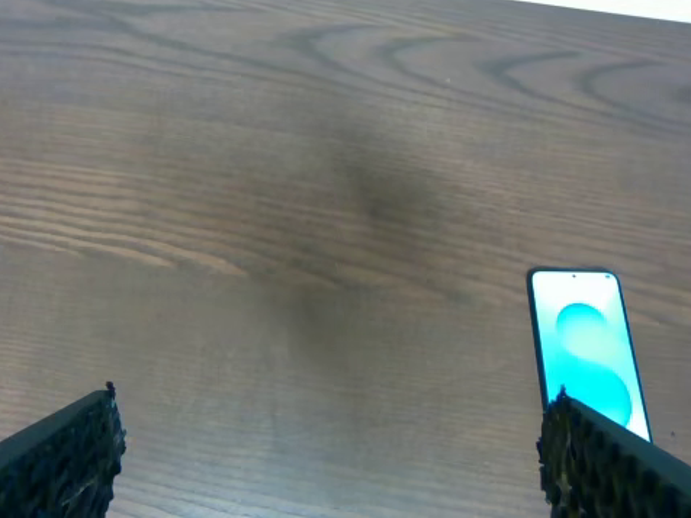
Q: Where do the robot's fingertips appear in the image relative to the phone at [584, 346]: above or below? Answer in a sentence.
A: The robot's fingertips appear below the phone at [584, 346] in the image.
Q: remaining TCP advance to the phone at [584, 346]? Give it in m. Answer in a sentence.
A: Counting only the direction the gripper points, the phone at [584, 346] is ahead of the jaw tips by 0.228 m.
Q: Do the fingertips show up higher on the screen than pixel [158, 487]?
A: Yes.
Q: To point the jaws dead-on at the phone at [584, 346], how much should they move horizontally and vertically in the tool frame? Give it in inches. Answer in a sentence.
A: In gripper coordinates, pointing the fingers straight at the phone at [584, 346] calls for a shift of 7.6 in right and 5.9 in down.
